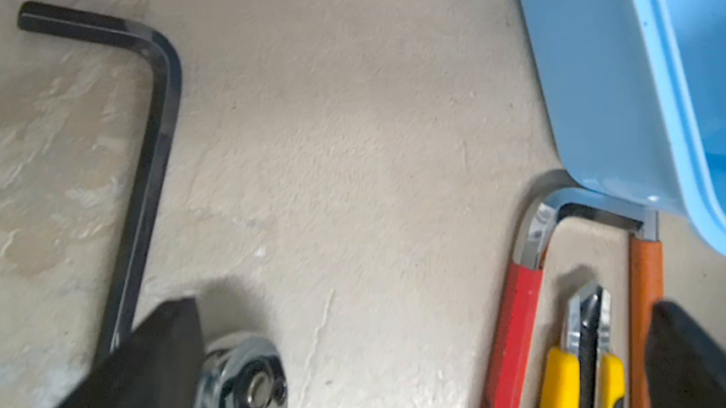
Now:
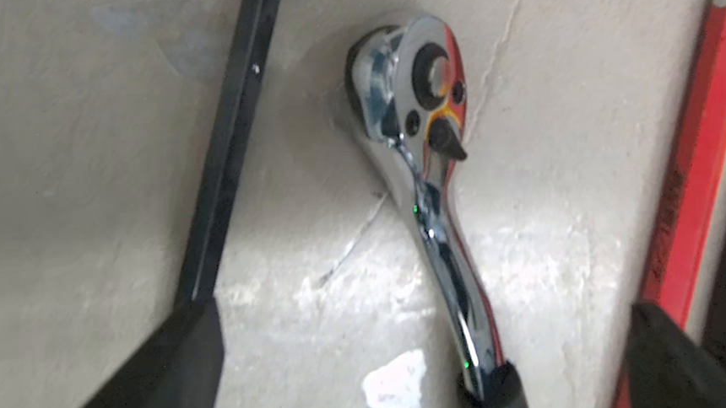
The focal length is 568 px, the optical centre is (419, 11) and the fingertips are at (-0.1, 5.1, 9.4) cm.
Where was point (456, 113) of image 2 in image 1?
out of view
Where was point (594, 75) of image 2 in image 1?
[403, 338]
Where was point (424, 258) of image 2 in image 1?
out of view
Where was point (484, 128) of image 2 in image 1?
[310, 403]
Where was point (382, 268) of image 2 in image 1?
out of view
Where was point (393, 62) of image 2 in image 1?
[220, 382]
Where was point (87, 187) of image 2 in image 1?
out of view
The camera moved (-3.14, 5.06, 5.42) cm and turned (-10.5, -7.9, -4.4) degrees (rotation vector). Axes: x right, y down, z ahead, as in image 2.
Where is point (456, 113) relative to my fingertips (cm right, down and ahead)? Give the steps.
Same point in image 1: out of view, so can't triangulate
Depth by eye ≈ 12.7 cm
Right of the camera ≈ 0.8 cm
Down from the camera ≈ 2.1 cm
Offset = (right, down, depth) − fingertips = (0.8, 2.1, 12.7) − (-0.1, 5.1, 9.4) = (0.9, -3.0, 3.3) cm
Between the fingers? no
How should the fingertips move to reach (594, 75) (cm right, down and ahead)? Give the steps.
Same point in image 1: (403, 338)
Lens distortion: small, but non-square pixels can throw off triangulation
Depth by eye ≈ 15.0 cm
Right of the camera = (x − centre x) × depth / focal length = (594 − 419) × 15.0 / 568 = 4.6 cm
Down from the camera = (y − centre y) × depth / focal length = (75 − 11) × 15.0 / 568 = 1.7 cm
Offset = (right, down, depth) − fingertips = (4.6, 1.7, 15.0) − (-0.1, 5.1, 9.4) = (4.7, -3.4, 5.6) cm
Between the fingers? no
